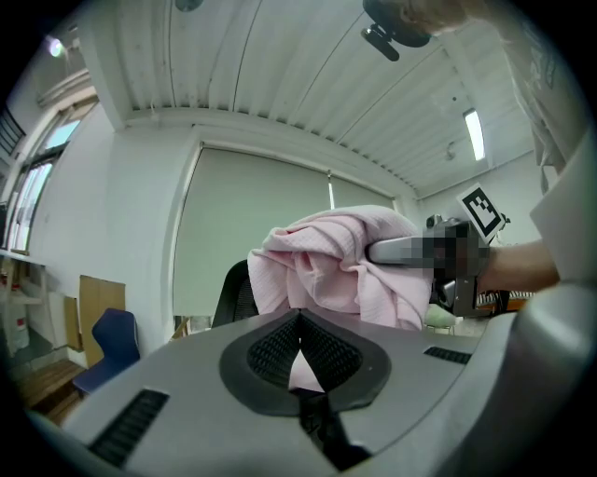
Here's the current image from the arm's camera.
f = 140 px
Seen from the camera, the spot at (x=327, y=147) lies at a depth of 1.76 m.
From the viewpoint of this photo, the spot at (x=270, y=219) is 1.51 m away.
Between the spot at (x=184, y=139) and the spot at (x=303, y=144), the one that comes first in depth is the spot at (x=184, y=139).
